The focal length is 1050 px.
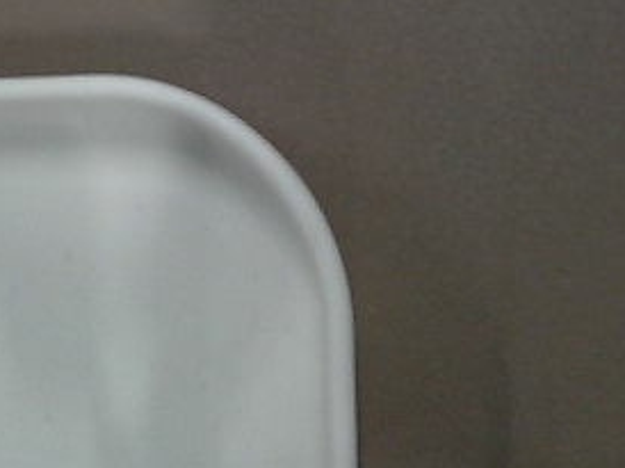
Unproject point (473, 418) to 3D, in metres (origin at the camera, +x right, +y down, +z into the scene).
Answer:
(0.023, 0.026, 0.157)

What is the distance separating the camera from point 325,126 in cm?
15.4

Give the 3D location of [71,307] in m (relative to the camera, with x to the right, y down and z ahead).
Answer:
(-0.037, 0.011, 0.160)

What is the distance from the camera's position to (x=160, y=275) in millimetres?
158

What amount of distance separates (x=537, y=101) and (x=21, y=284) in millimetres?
81

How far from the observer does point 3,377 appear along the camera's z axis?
0.536 ft

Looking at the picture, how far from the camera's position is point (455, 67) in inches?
5.89

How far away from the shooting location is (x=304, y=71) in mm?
154

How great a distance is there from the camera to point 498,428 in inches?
6.17

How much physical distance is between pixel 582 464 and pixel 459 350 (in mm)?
23

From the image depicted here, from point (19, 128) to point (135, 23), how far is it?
0.94 inches

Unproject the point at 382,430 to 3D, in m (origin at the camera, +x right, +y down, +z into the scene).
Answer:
(0.010, 0.029, 0.160)

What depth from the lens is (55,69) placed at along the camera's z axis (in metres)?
0.160

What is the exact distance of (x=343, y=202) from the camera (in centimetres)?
15.6

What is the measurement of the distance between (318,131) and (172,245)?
2.8 cm

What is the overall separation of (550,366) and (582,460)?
14mm

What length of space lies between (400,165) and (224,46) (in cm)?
3.1

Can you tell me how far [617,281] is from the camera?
0.150 meters
